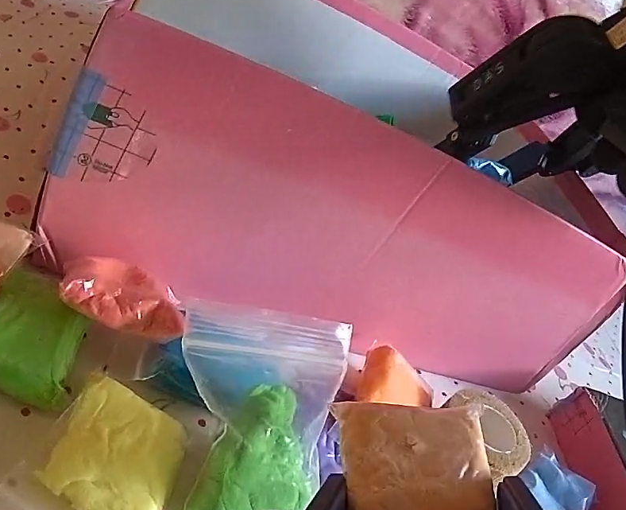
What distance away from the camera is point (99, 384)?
182 millimetres

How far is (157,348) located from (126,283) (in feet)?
0.09

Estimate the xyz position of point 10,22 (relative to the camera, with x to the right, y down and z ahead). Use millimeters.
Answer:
(-211, -163, 349)

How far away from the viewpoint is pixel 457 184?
22.4 cm

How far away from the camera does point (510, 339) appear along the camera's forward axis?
0.961ft

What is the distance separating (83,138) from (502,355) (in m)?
0.23

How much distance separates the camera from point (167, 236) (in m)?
0.22

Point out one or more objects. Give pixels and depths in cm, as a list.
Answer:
- pink box [311, 215]: 22.6 cm

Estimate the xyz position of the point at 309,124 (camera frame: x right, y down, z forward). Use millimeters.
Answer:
(-2, -44, 201)

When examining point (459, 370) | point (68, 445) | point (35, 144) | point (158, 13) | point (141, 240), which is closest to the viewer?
point (68, 445)

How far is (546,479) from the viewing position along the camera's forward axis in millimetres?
256

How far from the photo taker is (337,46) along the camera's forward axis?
0.39m

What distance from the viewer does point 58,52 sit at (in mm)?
351

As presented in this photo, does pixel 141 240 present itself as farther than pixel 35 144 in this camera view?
No

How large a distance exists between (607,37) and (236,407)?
200mm

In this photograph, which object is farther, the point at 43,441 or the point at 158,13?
the point at 158,13

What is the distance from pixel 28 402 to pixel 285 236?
11.3 centimetres

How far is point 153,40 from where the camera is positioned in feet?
0.57
